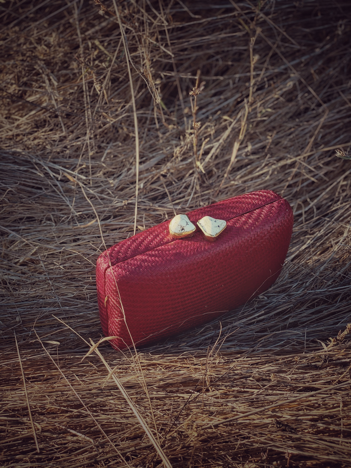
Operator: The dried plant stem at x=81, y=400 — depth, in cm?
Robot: 40.7 centimeters
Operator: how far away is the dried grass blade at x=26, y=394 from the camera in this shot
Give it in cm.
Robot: 40.8 centimeters
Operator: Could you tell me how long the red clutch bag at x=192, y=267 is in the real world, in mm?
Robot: 224 millimeters
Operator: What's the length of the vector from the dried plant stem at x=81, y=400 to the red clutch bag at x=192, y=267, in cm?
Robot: 16.2 centimeters
